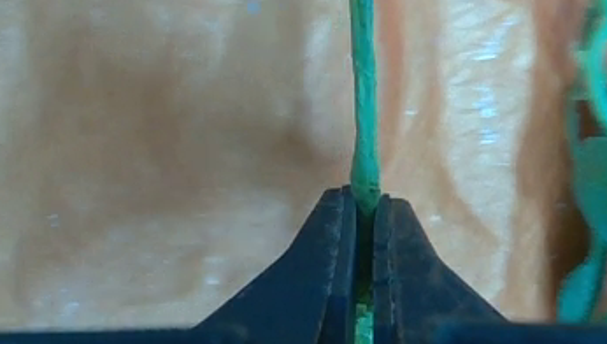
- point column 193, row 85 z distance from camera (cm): 14.8
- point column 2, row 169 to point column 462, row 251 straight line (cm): 11.1
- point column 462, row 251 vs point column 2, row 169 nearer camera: point column 2, row 169
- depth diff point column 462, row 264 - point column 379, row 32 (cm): 3.4
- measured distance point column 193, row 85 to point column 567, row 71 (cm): 9.8
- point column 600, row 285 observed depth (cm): 19.6
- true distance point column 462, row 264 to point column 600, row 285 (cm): 3.8
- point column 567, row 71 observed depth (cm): 18.8
